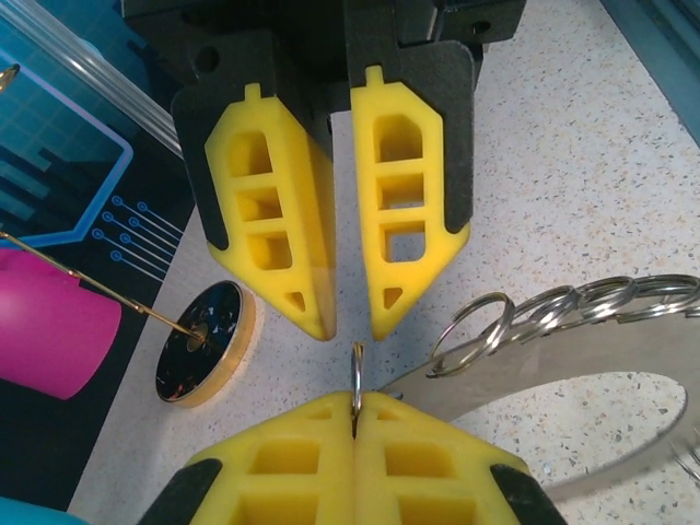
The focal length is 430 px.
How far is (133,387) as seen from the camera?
0.581 m

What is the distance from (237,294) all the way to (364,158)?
0.426 m

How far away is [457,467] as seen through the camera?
0.065 meters

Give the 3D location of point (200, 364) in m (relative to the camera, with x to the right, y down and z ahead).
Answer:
(-0.163, 0.112, 0.463)

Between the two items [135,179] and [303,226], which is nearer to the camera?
[303,226]

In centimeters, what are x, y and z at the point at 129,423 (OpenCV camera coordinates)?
(-27.9, 20.5, 53.5)

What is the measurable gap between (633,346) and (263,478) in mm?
94

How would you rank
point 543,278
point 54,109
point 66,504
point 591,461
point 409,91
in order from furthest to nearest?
point 54,109 > point 66,504 > point 543,278 > point 591,461 > point 409,91

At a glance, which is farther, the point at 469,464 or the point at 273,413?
the point at 273,413

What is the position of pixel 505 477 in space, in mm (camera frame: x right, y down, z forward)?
(22, 31, 60)

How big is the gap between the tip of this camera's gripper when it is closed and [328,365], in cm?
28.0

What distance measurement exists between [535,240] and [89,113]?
749 millimetres

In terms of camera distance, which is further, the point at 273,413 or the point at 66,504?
the point at 66,504

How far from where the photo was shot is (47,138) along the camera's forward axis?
2.132 feet

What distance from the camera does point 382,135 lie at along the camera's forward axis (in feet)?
0.316

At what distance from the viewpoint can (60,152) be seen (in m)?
0.660

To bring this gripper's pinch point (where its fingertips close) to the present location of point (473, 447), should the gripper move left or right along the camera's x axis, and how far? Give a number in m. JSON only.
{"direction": "right", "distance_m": 0.018}

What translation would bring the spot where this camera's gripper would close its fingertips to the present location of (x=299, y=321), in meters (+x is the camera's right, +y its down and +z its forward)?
(-0.014, -0.019, 0.017)

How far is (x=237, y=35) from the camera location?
0.094 metres

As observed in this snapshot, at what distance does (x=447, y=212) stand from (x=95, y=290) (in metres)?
0.418

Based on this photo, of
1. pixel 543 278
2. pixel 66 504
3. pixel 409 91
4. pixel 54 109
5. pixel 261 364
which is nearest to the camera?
pixel 409 91

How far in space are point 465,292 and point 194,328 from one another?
34.5cm

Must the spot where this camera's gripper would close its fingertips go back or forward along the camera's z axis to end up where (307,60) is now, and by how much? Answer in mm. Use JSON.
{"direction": "forward", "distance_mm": 25}

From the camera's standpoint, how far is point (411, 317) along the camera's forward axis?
33.8 cm

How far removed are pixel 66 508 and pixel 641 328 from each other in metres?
0.659

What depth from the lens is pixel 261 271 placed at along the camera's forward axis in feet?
0.350

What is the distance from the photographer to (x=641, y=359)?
0.109m
